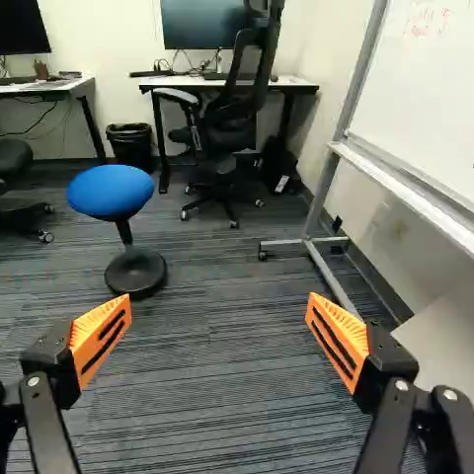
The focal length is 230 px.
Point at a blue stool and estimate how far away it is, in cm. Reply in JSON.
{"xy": [109, 193], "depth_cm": 82.8}
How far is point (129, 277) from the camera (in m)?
1.175
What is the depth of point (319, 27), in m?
1.619
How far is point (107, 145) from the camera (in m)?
2.234
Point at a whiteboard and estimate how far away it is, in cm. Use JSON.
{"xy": [437, 108], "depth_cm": 59.7}
